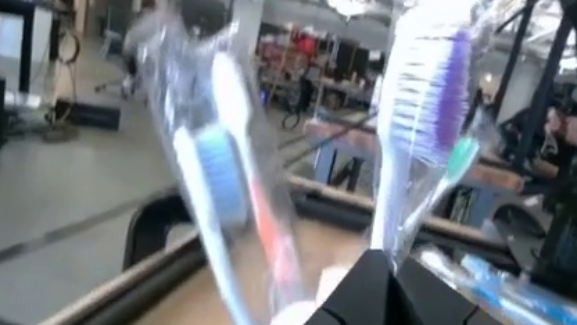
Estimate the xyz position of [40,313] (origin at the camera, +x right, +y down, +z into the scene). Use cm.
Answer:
(-82.4, 50.7, 155.9)

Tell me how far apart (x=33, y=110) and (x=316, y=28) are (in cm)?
272.7

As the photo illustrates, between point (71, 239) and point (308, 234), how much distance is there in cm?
187.7

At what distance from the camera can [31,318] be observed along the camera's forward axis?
1.52m

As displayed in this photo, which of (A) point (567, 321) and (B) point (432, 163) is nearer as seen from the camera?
(B) point (432, 163)

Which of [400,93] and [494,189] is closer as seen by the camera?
[400,93]

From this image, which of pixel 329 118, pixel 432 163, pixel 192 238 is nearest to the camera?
pixel 432 163

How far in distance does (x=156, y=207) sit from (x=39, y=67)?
3.93 meters

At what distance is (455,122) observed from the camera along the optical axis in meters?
0.12

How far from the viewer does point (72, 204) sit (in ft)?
7.98

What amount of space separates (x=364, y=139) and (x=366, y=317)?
147.6 cm

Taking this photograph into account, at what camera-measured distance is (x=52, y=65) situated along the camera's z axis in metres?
3.83

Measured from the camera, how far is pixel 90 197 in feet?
8.46

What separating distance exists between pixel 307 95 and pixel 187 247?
4.44 meters

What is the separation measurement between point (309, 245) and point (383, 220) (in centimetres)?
37.1

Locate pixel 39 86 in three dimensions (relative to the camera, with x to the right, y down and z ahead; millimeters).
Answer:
(-1926, -579, 3787)

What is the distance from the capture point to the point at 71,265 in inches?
73.83

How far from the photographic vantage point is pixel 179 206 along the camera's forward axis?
41.9 centimetres

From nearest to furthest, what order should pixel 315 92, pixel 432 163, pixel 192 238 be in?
1. pixel 432 163
2. pixel 192 238
3. pixel 315 92

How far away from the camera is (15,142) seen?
127.54 inches

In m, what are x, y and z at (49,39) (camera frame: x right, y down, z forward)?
(-1.853, -0.949, 3.815)

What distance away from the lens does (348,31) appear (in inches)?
189.76

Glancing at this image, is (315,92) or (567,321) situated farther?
(315,92)
